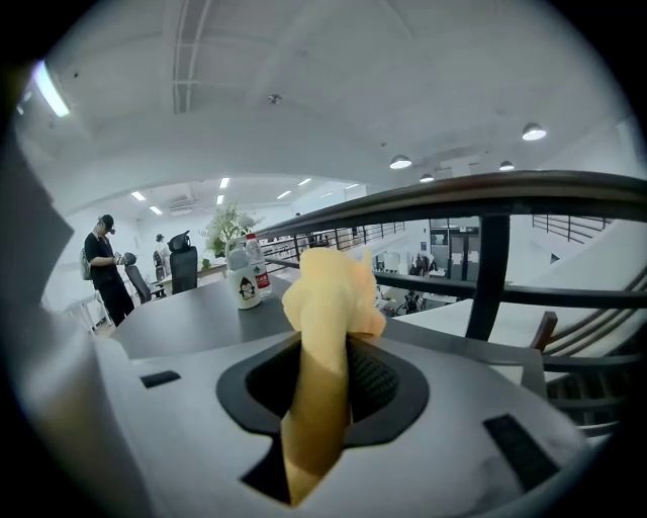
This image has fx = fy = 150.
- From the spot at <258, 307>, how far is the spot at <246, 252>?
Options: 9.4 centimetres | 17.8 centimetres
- 17.8 centimetres
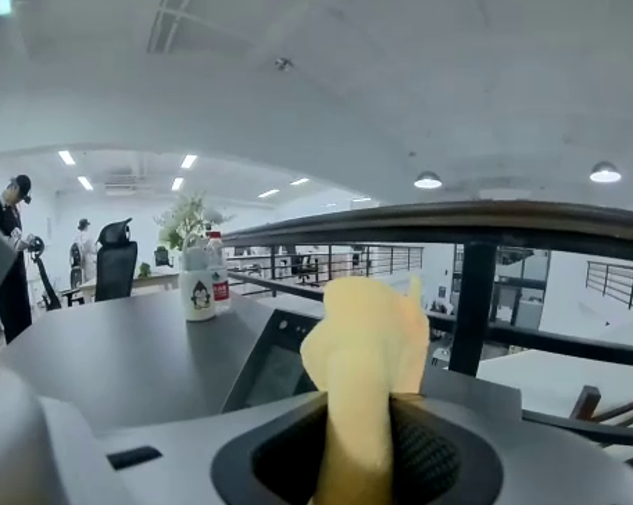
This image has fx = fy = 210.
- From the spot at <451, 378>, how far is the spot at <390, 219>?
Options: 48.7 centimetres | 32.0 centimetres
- 32.0 centimetres
